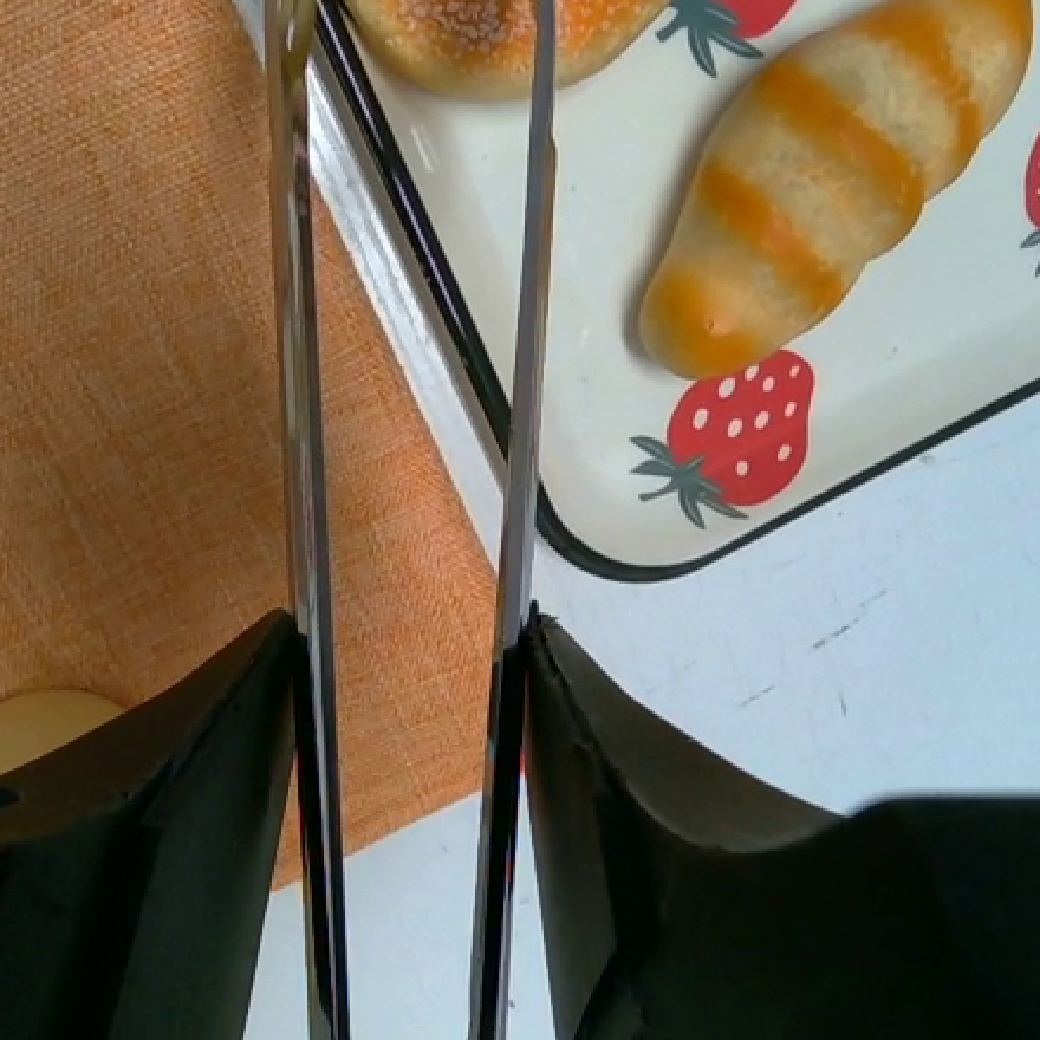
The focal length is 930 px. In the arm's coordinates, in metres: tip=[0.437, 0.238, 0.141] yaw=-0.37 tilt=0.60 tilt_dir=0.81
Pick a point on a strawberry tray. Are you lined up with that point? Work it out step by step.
Strawberry tray: pixel (1017, 301)
Going straight down, the gripper lands at: (325, 460)
Error right in the picture ~ 0.222 m
Error up in the picture ~ 0.038 m
Picture right, in the arm's axes = (cos(yaw), sin(yaw)) = (cos(-0.37), sin(-0.37)) = (0.932, -0.362)
Picture up, in the arm's axes = (-sin(yaw), cos(yaw)) = (0.362, 0.932)
Move = error right * picture right + error up * picture up = 0.222 * (0.932, -0.362) + 0.038 * (0.362, 0.932) = (0.221, -0.045) m
Target = tip + move = (0.437, 0.238) + (0.221, -0.045) = (0.658, 0.193) m
Length of the move = sqrt(0.221**2 + (-0.045)**2) = 0.226 m
Lined up (within 0.02 m)? 0.226 >= 0.02, so no
